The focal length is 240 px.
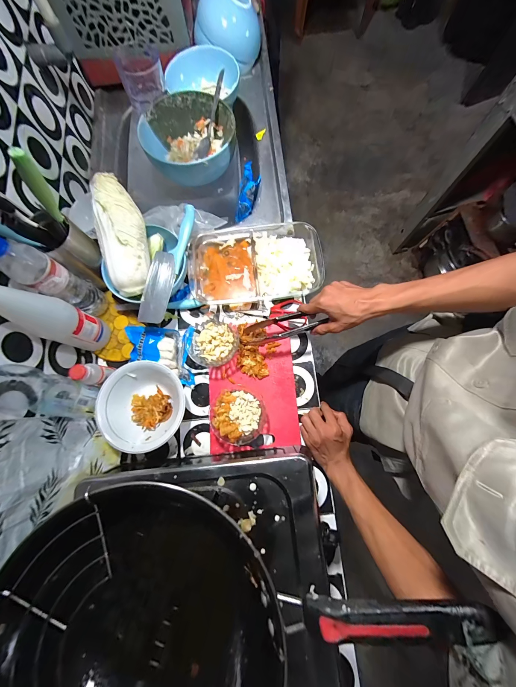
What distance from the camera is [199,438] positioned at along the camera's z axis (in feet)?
1.639

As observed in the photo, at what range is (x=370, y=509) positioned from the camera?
358 mm

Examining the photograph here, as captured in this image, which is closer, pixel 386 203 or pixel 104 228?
pixel 104 228

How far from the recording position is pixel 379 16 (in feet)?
5.245

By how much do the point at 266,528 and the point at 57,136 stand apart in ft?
2.884

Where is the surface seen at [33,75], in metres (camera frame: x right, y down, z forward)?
(-0.434, -0.519, 0.463)

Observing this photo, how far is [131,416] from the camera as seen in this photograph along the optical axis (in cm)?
49.0

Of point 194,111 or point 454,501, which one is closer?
point 454,501

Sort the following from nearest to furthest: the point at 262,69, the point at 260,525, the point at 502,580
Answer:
the point at 502,580 < the point at 260,525 < the point at 262,69

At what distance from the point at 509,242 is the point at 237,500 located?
142.8cm

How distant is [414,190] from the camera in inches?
56.87

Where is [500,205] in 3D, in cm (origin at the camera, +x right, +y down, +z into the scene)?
(98.6, -56.2, 97.4)

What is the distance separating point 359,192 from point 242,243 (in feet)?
4.675

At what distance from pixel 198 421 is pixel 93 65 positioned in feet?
2.948

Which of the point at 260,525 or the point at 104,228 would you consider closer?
the point at 260,525

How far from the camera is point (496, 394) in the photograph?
27.3cm

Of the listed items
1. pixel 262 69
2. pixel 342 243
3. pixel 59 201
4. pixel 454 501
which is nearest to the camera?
pixel 454 501

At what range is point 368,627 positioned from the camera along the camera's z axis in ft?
0.723

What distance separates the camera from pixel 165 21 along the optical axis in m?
0.531

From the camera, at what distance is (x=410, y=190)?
1455 millimetres

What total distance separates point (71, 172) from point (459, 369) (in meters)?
0.845

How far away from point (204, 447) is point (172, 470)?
11.3cm

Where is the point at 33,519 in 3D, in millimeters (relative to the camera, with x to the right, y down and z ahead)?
(-370, 290, 394)
